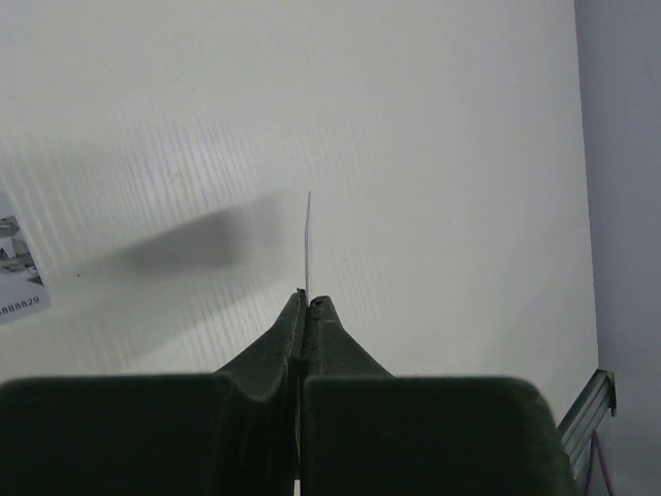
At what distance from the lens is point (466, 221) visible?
15.27 inches

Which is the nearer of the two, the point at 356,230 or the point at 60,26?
the point at 60,26

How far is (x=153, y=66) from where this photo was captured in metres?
0.20

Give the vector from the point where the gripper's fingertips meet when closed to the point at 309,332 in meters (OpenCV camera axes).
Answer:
(0.000, 0.002, -0.046)

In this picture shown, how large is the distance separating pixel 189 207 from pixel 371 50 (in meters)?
0.18

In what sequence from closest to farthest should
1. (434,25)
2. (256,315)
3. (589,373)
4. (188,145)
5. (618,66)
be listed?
(188,145) < (256,315) < (434,25) < (618,66) < (589,373)

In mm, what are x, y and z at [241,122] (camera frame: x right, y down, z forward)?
(-53, -75, 231)

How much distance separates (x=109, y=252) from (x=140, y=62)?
0.09 meters

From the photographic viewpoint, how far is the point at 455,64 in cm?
36.4

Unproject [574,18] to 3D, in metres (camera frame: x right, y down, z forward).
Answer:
(0.326, -0.317, 0.540)

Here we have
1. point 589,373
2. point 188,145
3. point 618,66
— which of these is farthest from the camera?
point 589,373

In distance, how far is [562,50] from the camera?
515mm

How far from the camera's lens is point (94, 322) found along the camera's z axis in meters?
0.19

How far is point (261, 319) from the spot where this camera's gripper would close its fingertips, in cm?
10.7

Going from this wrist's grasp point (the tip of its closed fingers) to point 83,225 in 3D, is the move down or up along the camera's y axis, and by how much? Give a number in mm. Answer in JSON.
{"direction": "up", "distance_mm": 31}

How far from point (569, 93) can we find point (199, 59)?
51.8 centimetres

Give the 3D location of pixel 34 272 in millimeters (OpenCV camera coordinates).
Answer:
(-128, 8, 172)

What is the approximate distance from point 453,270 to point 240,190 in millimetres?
228

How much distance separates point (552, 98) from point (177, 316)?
51.2 centimetres

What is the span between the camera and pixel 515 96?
0.44 meters

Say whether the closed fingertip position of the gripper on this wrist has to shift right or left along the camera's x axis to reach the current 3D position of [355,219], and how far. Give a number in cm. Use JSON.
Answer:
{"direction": "right", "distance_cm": 2.3}

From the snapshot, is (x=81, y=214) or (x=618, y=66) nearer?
(x=81, y=214)

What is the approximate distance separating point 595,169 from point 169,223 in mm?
627

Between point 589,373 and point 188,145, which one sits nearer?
point 188,145

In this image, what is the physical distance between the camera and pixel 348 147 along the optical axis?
285 millimetres

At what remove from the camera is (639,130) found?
547 millimetres

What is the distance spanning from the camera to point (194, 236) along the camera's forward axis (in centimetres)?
21.7
